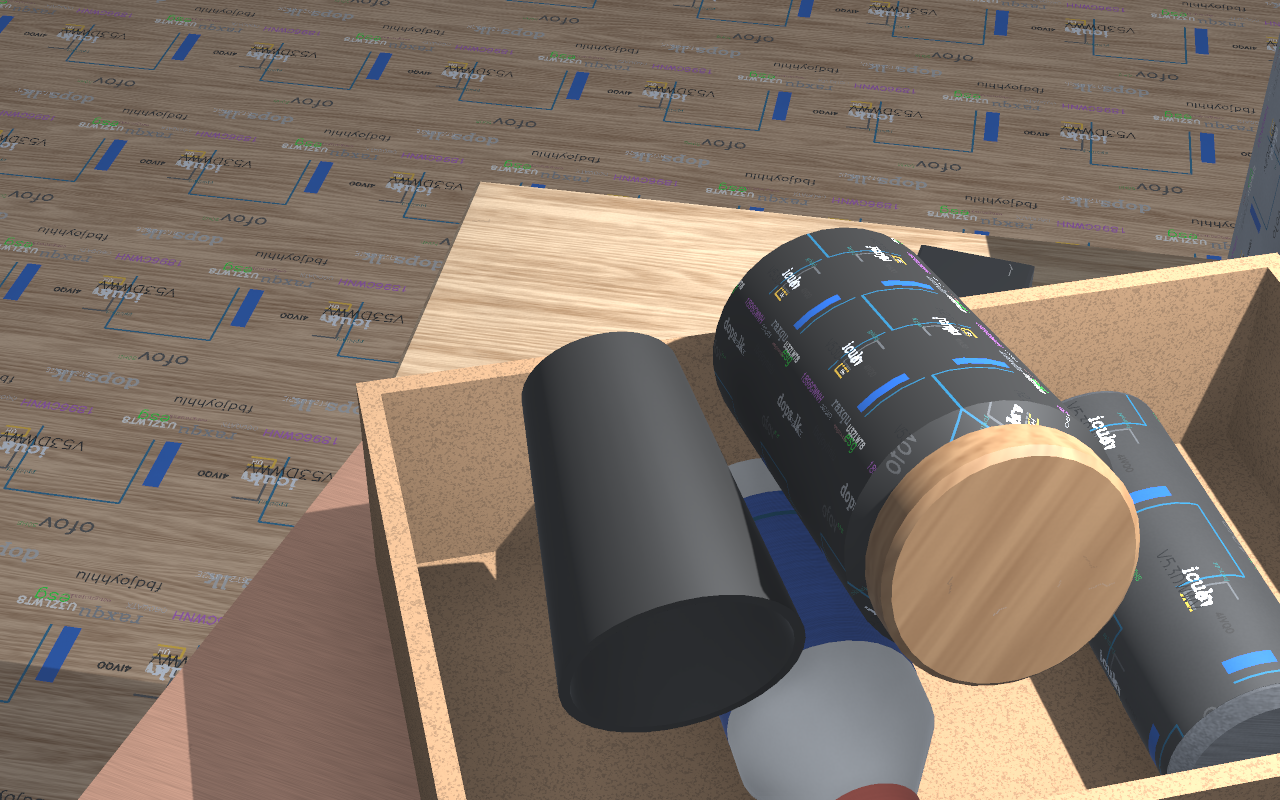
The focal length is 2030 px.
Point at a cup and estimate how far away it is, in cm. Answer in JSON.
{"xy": [647, 544], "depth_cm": 51.1}
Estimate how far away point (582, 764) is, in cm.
58.9
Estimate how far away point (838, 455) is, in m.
0.506
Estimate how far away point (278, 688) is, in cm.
61.5
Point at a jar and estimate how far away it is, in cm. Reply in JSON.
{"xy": [925, 459], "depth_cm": 48.1}
